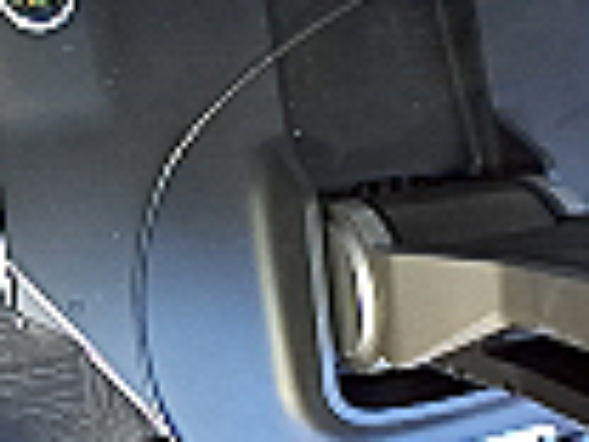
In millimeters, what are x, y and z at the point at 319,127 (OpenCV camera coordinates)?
(21, -83, 462)

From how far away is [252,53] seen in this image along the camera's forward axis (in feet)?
1.375

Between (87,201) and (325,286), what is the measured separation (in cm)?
19.1

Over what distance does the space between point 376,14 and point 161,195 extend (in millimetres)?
275

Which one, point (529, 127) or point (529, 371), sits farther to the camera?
point (529, 127)

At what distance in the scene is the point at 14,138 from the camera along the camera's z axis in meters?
0.355

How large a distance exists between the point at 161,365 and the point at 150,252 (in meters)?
0.088

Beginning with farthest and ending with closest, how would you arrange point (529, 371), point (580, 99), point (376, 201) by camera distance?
1. point (580, 99)
2. point (376, 201)
3. point (529, 371)

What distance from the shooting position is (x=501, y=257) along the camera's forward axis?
0.872 ft

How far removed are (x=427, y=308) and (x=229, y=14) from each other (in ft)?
0.910

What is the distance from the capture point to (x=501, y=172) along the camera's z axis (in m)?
0.483

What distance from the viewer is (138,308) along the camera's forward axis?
1.233ft

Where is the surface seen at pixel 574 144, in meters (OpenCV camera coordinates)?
(0.259, -0.070, 0.513)

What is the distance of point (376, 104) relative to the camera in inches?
19.02

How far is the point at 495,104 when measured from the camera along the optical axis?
19.26 inches

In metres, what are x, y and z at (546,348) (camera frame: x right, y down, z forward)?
(0.133, 0.068, 0.285)

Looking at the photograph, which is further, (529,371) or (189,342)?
(189,342)

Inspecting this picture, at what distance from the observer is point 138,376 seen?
37.4cm

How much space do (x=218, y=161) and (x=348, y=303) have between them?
14.9 centimetres

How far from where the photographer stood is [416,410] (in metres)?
0.420

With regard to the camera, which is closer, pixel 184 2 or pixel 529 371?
pixel 529 371

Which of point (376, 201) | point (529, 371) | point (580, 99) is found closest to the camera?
point (529, 371)

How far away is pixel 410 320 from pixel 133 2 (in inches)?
12.22
